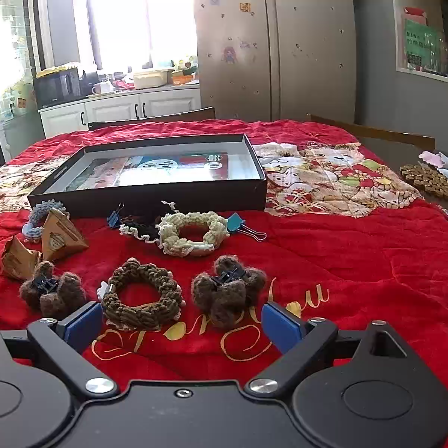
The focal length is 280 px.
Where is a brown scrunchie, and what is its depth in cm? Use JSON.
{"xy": [148, 317], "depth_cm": 19.6}
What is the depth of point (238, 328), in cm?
19.5
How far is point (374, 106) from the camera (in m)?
1.122
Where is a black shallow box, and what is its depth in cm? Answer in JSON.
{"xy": [242, 193], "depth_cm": 32.3}
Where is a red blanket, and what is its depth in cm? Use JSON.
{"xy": [400, 266], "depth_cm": 22.3}
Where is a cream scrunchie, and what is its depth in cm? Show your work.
Location: (171, 224)
Endpoints: (159, 235), (227, 232)
Apparent size = √((227 - 159)² + (235 - 232)²) = 68 px
True size ≈ 6.7 cm
Distance = focal length · true size / apparent size = 280 · 6.7 / 68 = 27.6 cm
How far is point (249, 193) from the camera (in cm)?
32.1
